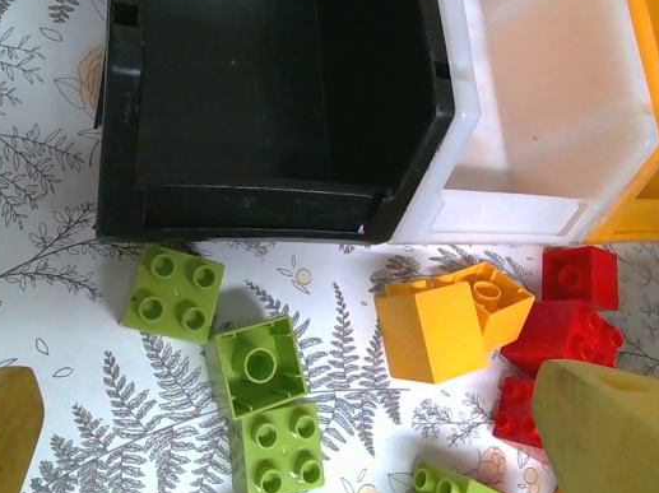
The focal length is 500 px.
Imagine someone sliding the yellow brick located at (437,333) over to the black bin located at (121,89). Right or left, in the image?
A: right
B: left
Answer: B: left
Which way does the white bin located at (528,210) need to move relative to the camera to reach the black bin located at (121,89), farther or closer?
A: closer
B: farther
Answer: A: closer
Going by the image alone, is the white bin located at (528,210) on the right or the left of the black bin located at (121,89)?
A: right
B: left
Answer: A: right
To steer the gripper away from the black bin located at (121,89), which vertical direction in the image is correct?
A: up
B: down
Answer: B: down
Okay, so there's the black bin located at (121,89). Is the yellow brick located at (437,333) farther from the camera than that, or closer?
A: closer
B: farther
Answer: B: farther
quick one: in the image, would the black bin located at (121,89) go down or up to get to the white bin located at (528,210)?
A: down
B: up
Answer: A: down
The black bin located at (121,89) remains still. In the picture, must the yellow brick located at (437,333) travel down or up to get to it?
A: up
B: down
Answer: A: up
